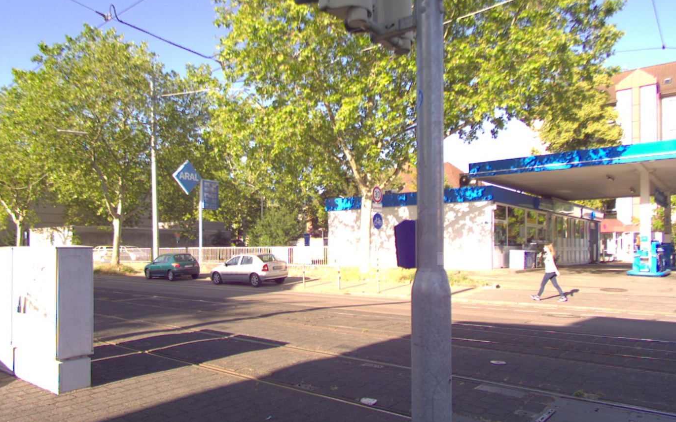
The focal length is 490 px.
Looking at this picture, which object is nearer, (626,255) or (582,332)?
(582,332)

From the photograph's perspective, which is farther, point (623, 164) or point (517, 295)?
point (623, 164)

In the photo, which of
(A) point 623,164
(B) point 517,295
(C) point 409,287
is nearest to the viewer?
(B) point 517,295

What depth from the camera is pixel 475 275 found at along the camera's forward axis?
2245 centimetres

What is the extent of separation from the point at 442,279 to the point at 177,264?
540 inches

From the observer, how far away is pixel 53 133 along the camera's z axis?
27.3m

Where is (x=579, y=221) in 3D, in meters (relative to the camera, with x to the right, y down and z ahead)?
(17.50, 0.86, 37.48)

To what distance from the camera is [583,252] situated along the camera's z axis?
125 feet

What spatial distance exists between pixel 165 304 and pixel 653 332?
10.2 metres

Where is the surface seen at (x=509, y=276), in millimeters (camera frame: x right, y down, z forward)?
(7105, 2712, 21074)

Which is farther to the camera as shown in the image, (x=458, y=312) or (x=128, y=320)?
(x=458, y=312)

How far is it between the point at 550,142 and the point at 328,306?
159 ft

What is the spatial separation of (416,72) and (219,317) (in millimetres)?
8497

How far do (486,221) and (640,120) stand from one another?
126 ft

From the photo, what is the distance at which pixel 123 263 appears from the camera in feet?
117

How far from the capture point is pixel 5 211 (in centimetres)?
4022

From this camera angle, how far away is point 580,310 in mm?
12706

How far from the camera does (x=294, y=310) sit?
11096 millimetres

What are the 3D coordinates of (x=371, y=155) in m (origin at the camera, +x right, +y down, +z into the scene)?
(1.46, -2.36, 22.31)

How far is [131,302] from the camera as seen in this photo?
12.5m

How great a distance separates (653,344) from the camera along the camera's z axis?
23.5 feet

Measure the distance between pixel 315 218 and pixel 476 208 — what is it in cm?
4745

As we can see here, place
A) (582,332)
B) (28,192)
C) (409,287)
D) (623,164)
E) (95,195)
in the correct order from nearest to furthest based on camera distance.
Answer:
(582,332) < (409,287) < (623,164) < (95,195) < (28,192)
